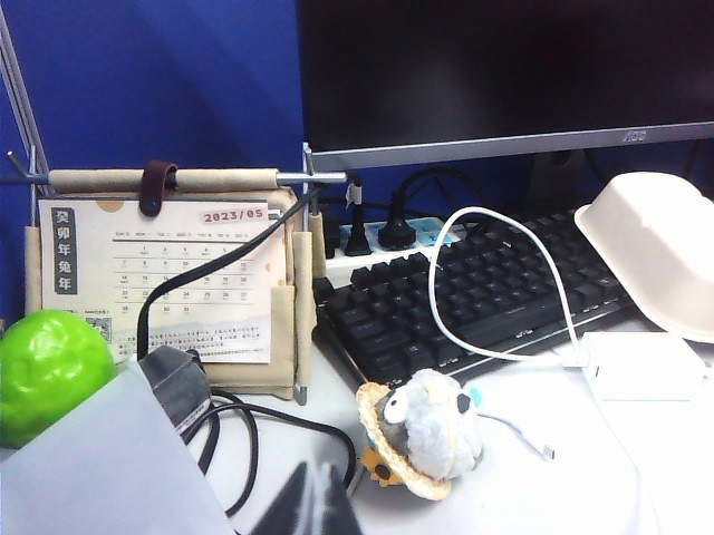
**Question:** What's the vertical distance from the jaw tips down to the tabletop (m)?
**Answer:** 0.171

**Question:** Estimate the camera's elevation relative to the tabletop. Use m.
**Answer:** 0.248

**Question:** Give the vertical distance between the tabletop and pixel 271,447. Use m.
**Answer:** 0.000

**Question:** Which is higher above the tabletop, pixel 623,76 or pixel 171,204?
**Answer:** pixel 623,76

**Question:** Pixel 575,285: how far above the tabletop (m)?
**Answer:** 0.037

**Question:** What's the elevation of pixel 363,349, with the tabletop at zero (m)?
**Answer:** 0.032

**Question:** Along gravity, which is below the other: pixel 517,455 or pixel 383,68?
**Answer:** pixel 517,455

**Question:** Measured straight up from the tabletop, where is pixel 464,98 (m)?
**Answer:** 0.179

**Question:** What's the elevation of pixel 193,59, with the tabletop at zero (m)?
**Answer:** 0.202

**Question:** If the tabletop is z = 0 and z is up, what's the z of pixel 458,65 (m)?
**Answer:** 0.205

